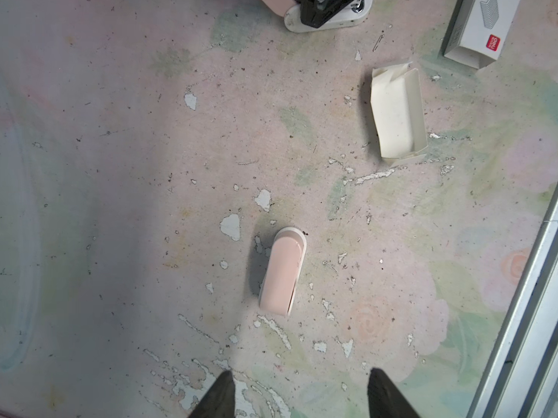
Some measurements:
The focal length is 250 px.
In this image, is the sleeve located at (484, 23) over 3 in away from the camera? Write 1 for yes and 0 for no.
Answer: 1
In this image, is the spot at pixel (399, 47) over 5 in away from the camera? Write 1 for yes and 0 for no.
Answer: 1
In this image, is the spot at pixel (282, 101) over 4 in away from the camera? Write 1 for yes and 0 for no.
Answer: 1
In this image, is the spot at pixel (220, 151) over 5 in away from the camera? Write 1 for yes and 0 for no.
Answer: 1
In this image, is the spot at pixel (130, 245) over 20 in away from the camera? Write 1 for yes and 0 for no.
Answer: 0
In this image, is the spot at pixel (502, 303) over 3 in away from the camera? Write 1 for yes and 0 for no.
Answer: 1
